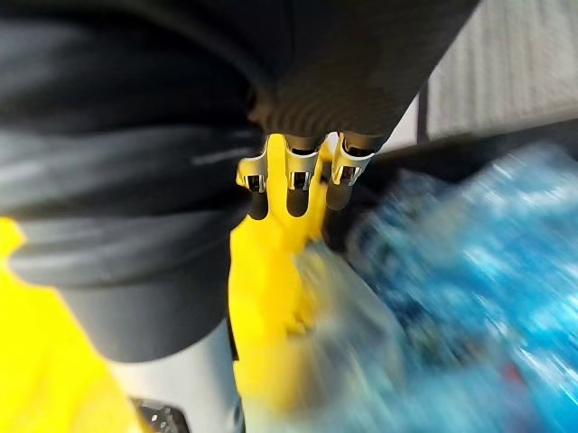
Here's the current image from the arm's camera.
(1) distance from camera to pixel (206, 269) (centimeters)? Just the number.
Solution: 5.6
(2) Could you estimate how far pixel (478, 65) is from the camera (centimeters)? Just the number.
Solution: 57.9
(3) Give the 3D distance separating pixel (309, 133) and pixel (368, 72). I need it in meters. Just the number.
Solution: 0.027
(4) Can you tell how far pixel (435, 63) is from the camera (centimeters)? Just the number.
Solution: 6.6
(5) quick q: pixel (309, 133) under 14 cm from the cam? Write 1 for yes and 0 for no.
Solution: 1
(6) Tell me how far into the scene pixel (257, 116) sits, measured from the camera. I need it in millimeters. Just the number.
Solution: 62
